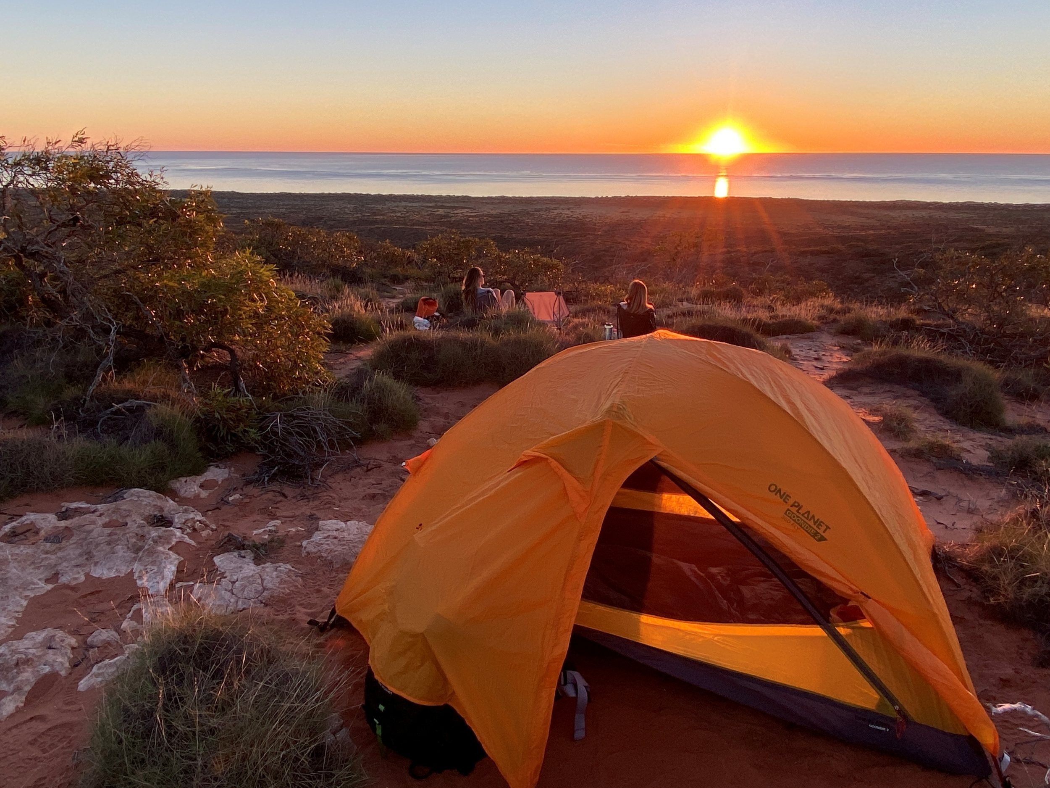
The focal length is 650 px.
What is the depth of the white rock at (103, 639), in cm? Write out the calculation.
Edges: (86, 642), (120, 637)
Actual size ≈ 20.0 cm
Size in pixels = √((120 - 86)² + (642 - 637)²) = 34 px
Depth = focal length × actual size / size in pixels = 650 × 20.0 / 34 = 382.4 cm
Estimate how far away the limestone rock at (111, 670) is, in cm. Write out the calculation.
Edges: (78, 690), (138, 646)
Actual size ≈ 40.2 cm
Size in pixels = √((138 - 78)² + (690 - 646)²) = 74 px
Depth = focal length × actual size / size in pixels = 650 × 40.2 / 74 = 353.1 cm
